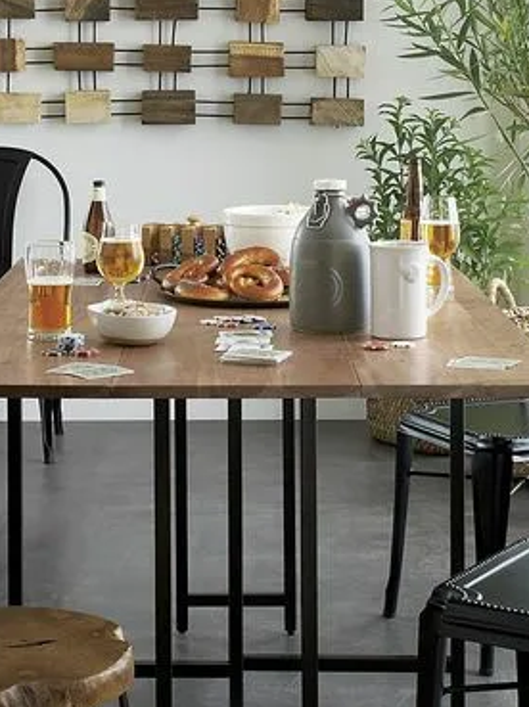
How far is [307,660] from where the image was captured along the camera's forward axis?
9.94 ft

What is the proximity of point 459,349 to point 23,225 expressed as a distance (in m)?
3.97

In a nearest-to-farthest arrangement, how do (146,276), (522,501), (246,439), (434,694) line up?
1. (434,694)
2. (146,276)
3. (522,501)
4. (246,439)

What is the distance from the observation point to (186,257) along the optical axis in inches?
164

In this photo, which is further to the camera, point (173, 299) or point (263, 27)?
point (263, 27)

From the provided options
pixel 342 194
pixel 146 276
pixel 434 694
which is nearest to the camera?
pixel 434 694

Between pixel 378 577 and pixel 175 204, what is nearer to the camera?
pixel 378 577

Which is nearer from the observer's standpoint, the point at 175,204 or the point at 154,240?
the point at 154,240

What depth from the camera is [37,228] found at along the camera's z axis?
22.3 feet

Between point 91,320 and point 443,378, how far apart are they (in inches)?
34.8

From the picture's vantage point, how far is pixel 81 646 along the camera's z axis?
2.32 meters

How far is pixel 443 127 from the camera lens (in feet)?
21.2

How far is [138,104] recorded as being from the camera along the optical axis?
679cm

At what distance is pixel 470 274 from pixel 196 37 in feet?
4.87

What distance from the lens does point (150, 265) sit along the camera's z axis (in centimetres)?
437

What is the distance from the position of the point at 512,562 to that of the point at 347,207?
2.41 feet

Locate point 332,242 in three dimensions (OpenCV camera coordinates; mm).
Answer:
(121, -197, 3143)

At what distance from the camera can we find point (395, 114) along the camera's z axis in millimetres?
6340

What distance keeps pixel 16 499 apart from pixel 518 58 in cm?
278

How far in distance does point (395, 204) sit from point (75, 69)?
142 cm

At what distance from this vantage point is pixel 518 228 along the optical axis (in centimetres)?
650

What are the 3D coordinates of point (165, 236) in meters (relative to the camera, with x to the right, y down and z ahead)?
(-0.24, -0.28, 4.25)

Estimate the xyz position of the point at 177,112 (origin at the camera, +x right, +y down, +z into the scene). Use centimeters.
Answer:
(-33, -92, 673)
